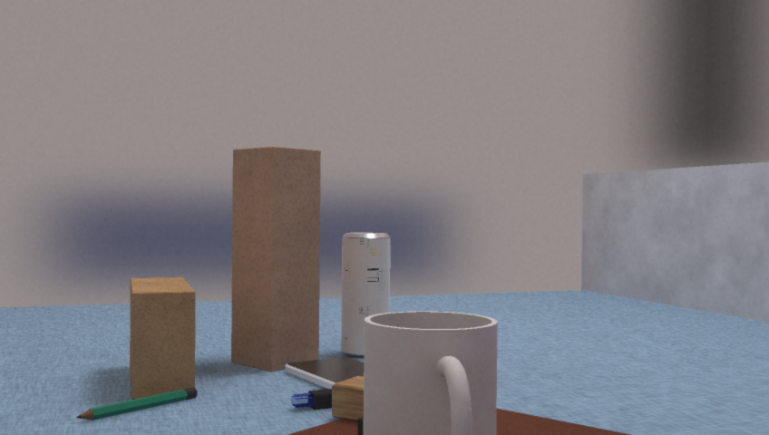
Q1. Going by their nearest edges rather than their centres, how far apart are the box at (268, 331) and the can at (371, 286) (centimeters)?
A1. 4.3 cm

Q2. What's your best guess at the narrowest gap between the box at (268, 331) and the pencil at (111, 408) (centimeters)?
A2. 11.7 cm

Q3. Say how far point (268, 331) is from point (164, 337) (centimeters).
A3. 13.2 cm

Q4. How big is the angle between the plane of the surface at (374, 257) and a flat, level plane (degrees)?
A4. 90 degrees

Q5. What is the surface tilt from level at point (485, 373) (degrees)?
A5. 90 degrees

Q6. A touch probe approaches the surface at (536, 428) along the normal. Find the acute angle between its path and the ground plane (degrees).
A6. 90 degrees

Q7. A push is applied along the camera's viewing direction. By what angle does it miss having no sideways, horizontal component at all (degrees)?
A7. 89 degrees

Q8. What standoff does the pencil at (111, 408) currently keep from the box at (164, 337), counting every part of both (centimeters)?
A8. 0.5 cm

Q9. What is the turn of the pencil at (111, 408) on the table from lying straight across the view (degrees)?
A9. 50 degrees

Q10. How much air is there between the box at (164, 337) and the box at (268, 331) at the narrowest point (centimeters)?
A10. 4.9 cm

